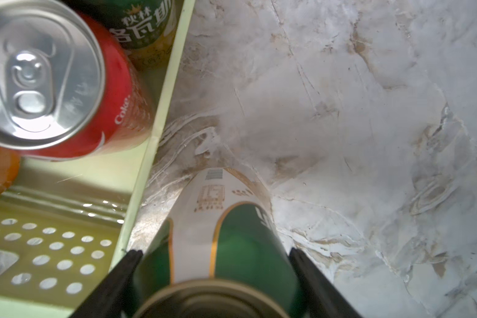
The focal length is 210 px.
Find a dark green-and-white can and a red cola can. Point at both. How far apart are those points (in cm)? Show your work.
Dark green-and-white can: pixel (215, 276), depth ≈ 6.2 cm
Red cola can: pixel (43, 88), depth ≈ 7.8 cm
Gap in the image plane ≈ 8.6 cm
Depth gap = 7.8 - 6.2 = 1.6 cm
Total distance = √(gap in the image plane² + depth gap²) = √(8.6² + 1.6²) = 8.7 cm
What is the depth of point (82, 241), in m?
0.163
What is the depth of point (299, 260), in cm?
8.6
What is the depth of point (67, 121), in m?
0.080
